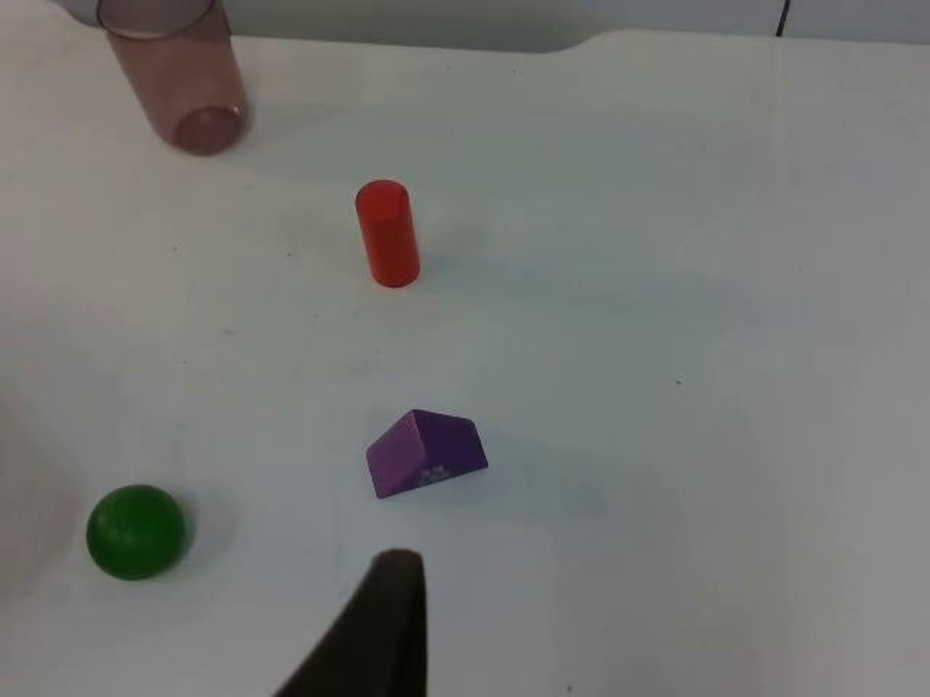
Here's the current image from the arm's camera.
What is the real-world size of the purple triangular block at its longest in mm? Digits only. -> 58
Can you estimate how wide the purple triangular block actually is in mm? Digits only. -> 39
